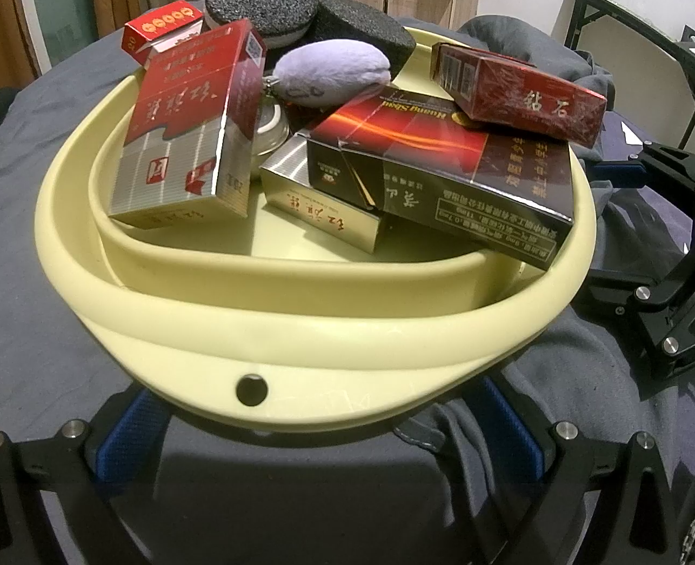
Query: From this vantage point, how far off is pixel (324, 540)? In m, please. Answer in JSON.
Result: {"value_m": 0.093}
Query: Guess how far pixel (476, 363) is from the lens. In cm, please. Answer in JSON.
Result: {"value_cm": 8.0}
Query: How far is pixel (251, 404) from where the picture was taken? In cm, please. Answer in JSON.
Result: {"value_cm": 6.9}
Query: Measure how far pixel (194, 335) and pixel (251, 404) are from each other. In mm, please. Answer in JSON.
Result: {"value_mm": 21}
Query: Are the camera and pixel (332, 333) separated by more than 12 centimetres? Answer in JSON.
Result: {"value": false}
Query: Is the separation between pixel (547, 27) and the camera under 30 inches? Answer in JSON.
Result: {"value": false}
